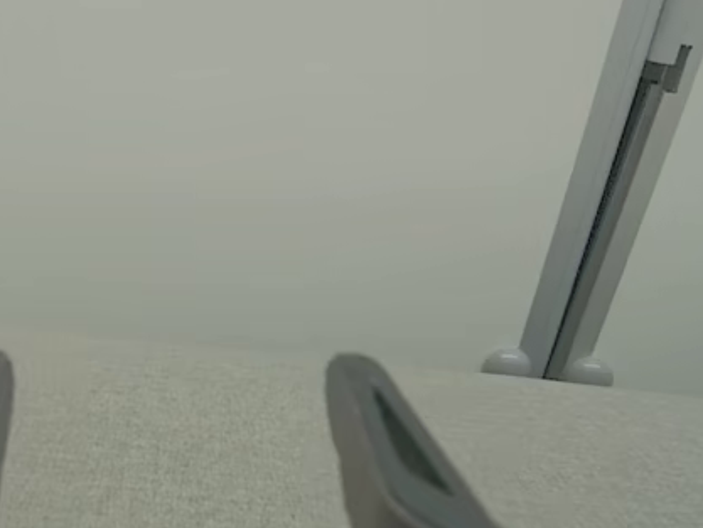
the spot at pixel column 397, row 233 or the spot at pixel column 218, row 466 in front:
spot at pixel column 218, row 466
the spot at pixel column 427, row 188/the spot at pixel column 233, row 434 farther from lens:
spot at pixel column 427, row 188
sensor-to-spot at pixel column 418, row 34 distance (cm):
64.6
the spot at pixel column 221, row 215 depth value (cm):
68.4
depth at the spot at pixel column 649, row 108 (cm):
69.7
dist the spot at pixel column 221, row 215 to the spot at pixel column 218, row 466 (cm):
39.3
the spot at pixel column 233, row 434 / the spot at pixel column 649, row 108 distance (cm):
48.9
